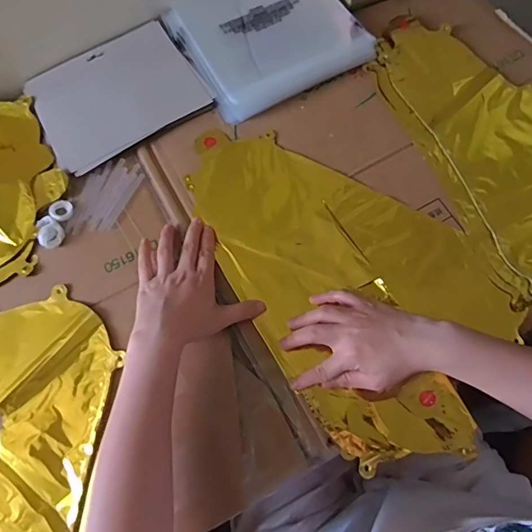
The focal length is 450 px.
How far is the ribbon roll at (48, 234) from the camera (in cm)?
51.2
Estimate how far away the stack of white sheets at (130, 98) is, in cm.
57.9
